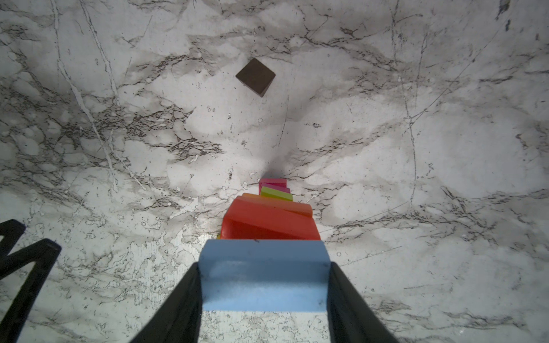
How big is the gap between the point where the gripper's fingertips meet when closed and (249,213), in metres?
0.04

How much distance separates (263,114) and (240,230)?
0.14m

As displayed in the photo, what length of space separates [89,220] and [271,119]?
27.9cm

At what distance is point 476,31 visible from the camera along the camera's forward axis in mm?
187

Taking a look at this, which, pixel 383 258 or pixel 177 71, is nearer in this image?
pixel 177 71

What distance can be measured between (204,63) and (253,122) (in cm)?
8.1

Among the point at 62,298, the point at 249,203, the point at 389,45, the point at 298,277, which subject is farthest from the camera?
the point at 62,298

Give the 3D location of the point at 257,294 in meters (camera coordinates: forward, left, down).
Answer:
(0.085, 0.004, 0.054)

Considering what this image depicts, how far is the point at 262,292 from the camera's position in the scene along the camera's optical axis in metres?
0.09

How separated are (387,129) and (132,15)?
0.994 ft

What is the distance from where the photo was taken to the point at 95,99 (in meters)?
0.23

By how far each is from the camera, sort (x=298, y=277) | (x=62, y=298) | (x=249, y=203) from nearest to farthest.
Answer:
(x=298, y=277)
(x=249, y=203)
(x=62, y=298)

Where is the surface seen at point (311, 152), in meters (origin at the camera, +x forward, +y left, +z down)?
(0.222, -0.052, -0.013)

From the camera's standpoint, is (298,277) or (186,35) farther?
(186,35)

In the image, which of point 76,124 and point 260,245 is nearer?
point 260,245

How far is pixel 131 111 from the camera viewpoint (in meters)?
0.23

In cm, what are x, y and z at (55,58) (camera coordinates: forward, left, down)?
(22.5, 24.9, -11.7)

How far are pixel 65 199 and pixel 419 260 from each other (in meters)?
0.47

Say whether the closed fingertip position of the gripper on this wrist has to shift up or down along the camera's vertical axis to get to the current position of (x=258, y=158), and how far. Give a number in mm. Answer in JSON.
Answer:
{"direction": "up", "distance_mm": 57}

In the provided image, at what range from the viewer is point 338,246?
9.51 inches

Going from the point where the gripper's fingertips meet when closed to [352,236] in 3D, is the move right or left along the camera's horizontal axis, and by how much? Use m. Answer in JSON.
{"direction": "right", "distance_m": 0.107}

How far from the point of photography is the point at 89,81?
227 mm

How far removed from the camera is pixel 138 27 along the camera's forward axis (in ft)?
0.69

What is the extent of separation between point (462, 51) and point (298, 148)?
185mm

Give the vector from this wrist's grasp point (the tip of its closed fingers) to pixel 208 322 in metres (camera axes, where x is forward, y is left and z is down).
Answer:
(-0.015, 0.023, 0.011)

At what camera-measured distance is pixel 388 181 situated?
221 millimetres

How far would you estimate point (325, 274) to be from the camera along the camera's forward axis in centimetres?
8.3
